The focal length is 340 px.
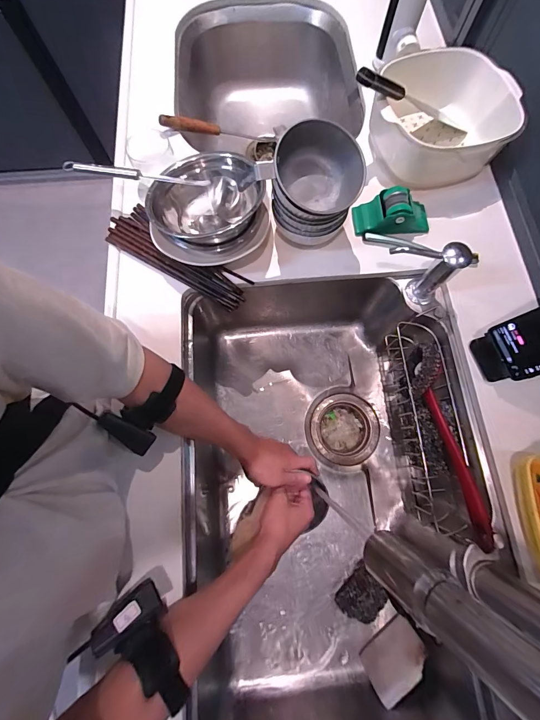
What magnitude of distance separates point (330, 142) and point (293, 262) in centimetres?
18.1

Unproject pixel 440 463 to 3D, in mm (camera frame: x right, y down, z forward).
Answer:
(267, 155, 547)

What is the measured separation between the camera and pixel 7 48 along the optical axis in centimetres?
101.1

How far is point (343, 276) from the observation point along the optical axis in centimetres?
54.9

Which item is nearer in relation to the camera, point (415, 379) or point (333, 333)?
point (415, 379)

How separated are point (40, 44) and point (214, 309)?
1.148m

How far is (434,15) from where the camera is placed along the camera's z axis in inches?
23.36

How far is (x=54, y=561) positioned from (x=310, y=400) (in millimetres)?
508

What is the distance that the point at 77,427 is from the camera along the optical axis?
16.32 inches

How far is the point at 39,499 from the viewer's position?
12.19 inches

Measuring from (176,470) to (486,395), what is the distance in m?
0.454

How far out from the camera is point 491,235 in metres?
0.559

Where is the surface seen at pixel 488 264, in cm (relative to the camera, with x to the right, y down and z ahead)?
(36.3, -16.1, 54.6)

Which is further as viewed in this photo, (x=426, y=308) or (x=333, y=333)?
(x=333, y=333)

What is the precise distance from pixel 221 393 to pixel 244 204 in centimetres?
37.6

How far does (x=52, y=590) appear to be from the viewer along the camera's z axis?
0.289 meters

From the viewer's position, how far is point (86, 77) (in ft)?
3.582

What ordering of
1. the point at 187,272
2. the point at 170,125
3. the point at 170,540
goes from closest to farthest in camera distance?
the point at 170,540 → the point at 187,272 → the point at 170,125

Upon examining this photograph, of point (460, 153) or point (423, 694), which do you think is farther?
point (423, 694)

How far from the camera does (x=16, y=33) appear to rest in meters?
0.964

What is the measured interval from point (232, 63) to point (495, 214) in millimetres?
745

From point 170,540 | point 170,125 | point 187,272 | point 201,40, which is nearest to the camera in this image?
point 170,540

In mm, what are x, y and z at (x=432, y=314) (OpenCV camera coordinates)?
(264, -77, 545)
